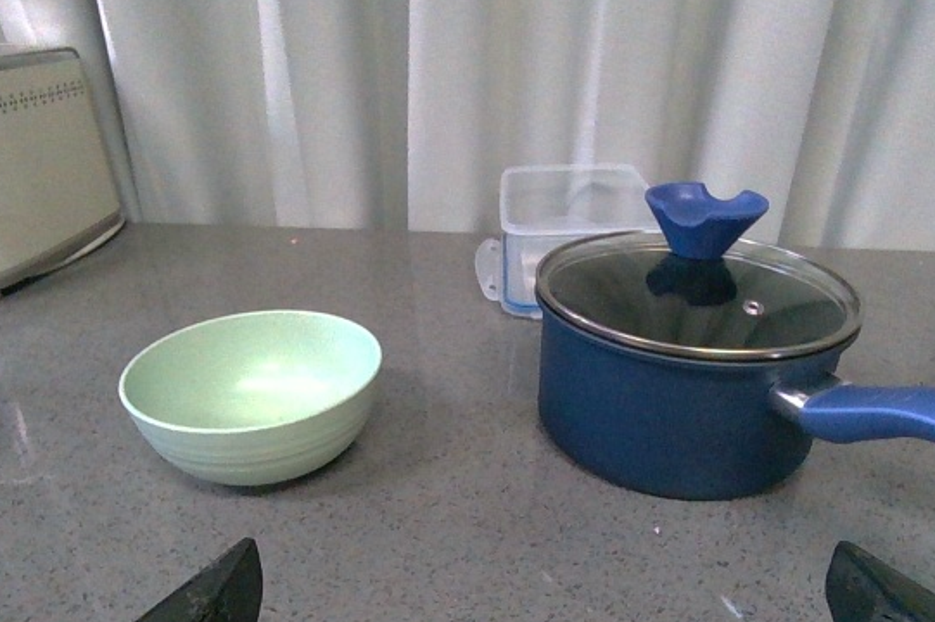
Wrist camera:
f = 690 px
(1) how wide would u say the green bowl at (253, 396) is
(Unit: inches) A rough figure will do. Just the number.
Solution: 5
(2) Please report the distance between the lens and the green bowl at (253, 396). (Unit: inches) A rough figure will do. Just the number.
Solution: 16
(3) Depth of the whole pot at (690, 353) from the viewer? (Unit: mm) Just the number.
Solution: 303
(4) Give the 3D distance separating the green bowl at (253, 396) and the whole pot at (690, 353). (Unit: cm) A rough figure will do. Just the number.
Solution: 26
